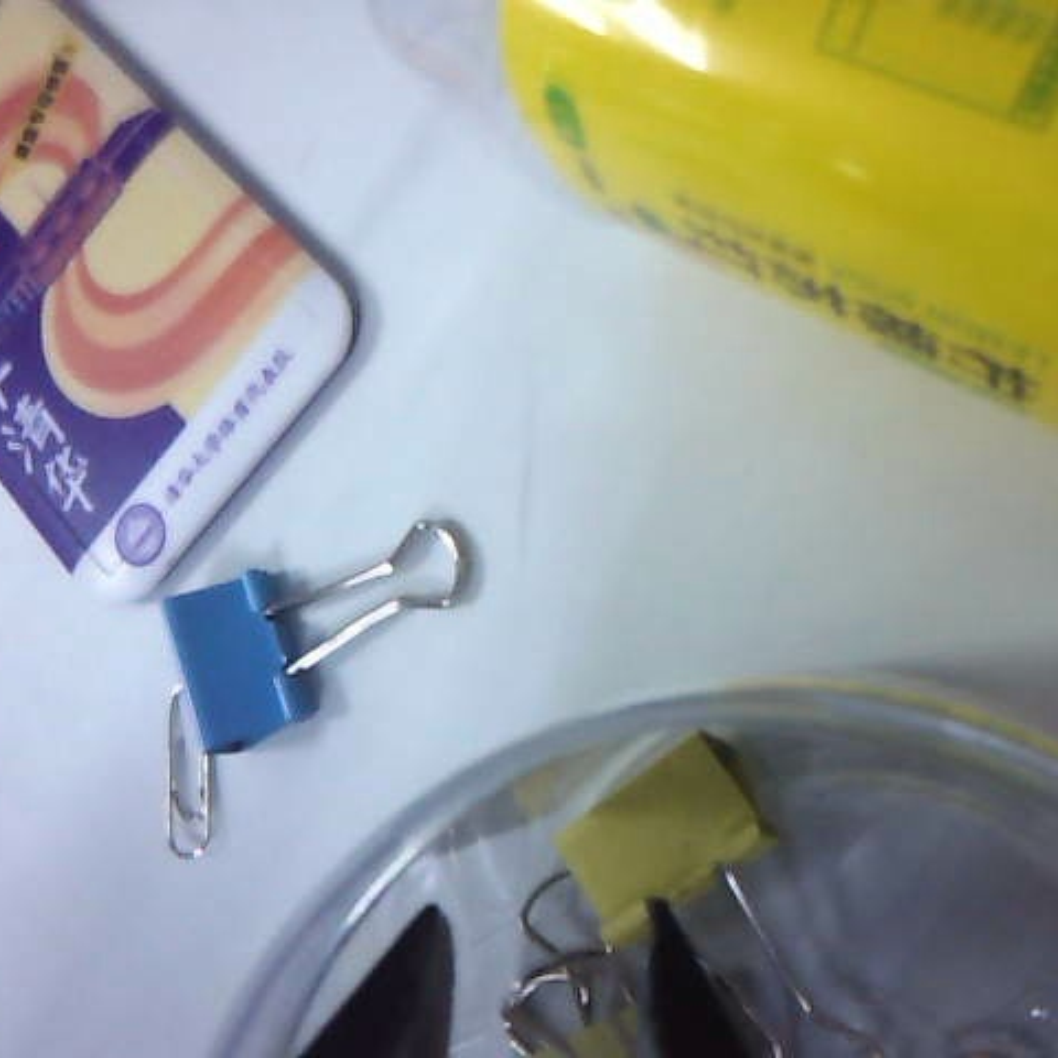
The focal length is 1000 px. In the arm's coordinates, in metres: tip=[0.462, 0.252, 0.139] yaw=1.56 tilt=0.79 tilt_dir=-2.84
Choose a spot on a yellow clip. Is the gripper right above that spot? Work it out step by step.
Yellow clip: at (660, 834)
Going straight down, the gripper lands at: (661, 868)
Offset right in the image ≈ 0.000 m
Offset up in the image ≈ 0.004 m
Image right, in the arm's axes = (cos(yaw), sin(yaw)) = (cos(1.56), sin(1.56)) = (0.011, 1.000)
Image up, in the arm's axes = (-sin(yaw), cos(yaw)) = (-1.000, 0.011)
Move = offset right · image right + offset up · image up = 0.000 · (0.011, 1.000) + 0.004 · (-1.000, 0.011) = (-0.004, 0.000) m
New position = tip + move = (0.462, 0.252) + (-0.004, 0.000) = (0.458, 0.252) m
Length of the move = √((-0.004)² + 0.000²) = 0.004 m
Lined up (within 0.02 m)? 0.004 < 0.02, so yes
